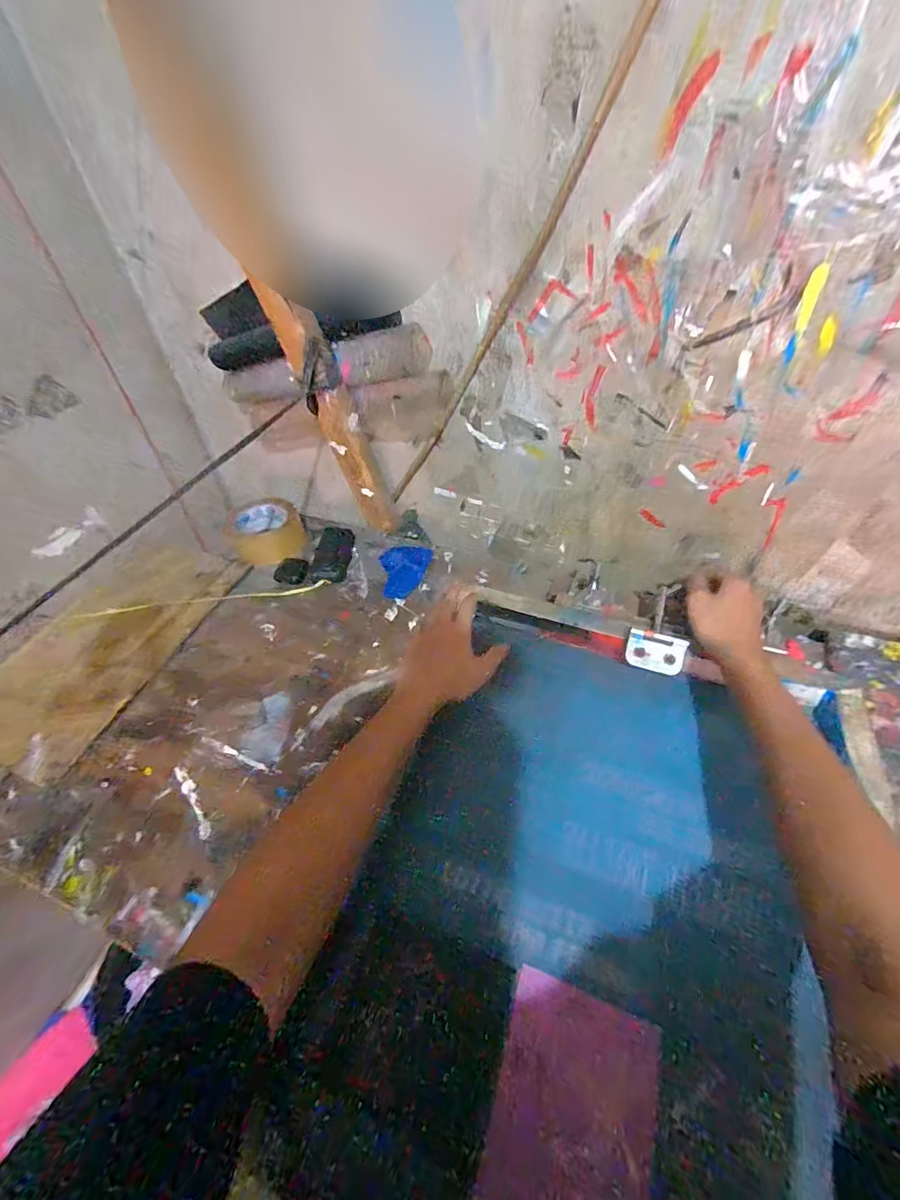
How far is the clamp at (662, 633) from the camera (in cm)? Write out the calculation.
Opposite edges: (672, 584), (672, 677)
Actual span ≈ 10.7 cm
Apparent span = 677 − 584 = 93 px
Focal length ≈ 480 px
Distance from the camera = focal length × actual span / apparent span = 480 × 10.7 / 93 = 55.2 cm
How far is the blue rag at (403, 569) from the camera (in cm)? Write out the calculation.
Opposite edges: (402, 545), (402, 601)
Actual span ≈ 8.1 cm
Apparent span = 601 − 545 = 56 px
Distance from the camera = focal length × actual span / apparent span = 480 × 8.1 / 56 = 69.4 cm
